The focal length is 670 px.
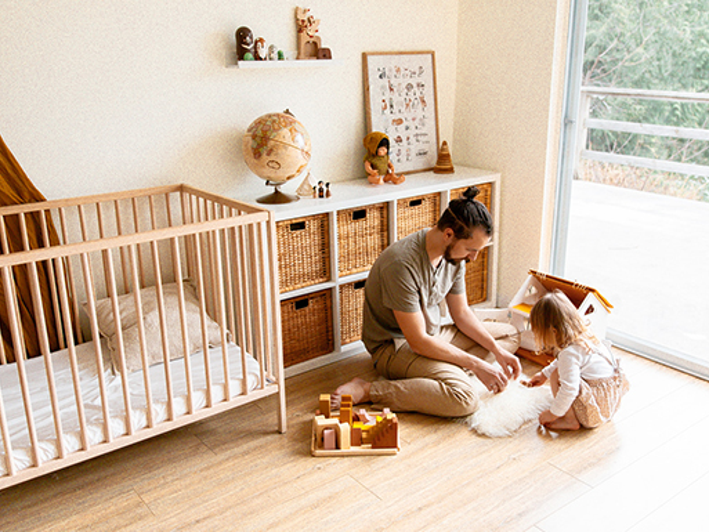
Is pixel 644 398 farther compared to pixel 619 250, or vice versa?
pixel 619 250

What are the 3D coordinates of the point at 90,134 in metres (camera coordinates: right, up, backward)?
(-0.99, 0.50, -2.58)

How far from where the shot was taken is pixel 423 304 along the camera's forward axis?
259 cm

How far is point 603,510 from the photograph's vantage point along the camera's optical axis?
2.00 metres

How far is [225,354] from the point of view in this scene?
2.25 meters

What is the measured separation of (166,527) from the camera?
1992 mm

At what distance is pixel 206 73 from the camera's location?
2771mm

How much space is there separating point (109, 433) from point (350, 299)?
126 cm

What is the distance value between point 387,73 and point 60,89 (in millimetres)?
1488

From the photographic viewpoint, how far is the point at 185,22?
2.68 metres

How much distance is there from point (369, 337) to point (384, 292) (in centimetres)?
28

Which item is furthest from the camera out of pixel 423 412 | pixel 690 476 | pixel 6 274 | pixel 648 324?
pixel 648 324

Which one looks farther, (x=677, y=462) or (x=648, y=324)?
(x=648, y=324)

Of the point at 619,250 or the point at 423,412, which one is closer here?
the point at 423,412

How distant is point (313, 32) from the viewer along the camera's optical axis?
296 cm

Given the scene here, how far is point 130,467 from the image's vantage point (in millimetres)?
2290

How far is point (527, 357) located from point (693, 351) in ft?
2.38

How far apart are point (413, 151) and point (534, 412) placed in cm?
150

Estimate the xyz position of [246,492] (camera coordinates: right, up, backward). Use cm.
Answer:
(-34, -72, -214)

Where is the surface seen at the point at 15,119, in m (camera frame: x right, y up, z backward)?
(-1.19, 0.52, -2.43)

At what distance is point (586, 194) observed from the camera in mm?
3204

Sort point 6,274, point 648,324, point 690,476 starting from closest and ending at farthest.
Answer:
1. point 6,274
2. point 690,476
3. point 648,324

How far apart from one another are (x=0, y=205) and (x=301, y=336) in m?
1.25
